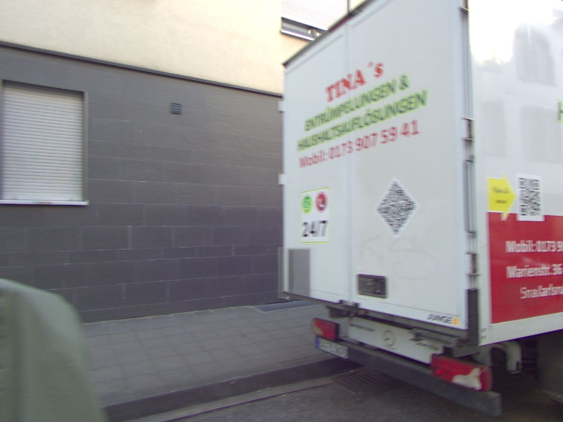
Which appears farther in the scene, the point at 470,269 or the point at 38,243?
the point at 38,243

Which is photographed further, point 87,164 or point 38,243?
point 87,164

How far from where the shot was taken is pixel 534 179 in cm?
261

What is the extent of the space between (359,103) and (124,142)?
3.51m

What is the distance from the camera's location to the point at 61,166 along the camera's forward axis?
5.01 meters

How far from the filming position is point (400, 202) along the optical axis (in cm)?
272

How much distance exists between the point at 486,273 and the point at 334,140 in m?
1.55

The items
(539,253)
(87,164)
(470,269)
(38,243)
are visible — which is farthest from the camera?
(87,164)

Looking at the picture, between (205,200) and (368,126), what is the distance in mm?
3477

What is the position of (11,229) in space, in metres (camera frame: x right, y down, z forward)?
(-3.19, 0.21, 4.63)

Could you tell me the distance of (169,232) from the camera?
5650 mm

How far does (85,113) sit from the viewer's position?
16.7 feet

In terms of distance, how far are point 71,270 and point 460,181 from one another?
182 inches

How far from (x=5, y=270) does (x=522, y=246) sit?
5244 mm

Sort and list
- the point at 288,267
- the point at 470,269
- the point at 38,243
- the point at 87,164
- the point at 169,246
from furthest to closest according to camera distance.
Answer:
the point at 169,246 > the point at 87,164 > the point at 38,243 > the point at 288,267 > the point at 470,269

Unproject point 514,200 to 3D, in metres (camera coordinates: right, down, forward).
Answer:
(1.46, -0.07, 2.50)

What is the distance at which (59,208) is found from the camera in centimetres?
492

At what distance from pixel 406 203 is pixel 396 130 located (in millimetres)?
497

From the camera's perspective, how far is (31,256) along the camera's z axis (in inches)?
187

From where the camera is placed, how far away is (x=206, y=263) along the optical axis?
19.5 feet

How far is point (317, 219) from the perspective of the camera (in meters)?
3.52

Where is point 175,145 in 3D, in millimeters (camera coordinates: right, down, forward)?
(-1527, -905, 5679)

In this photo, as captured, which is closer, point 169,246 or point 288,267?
point 288,267
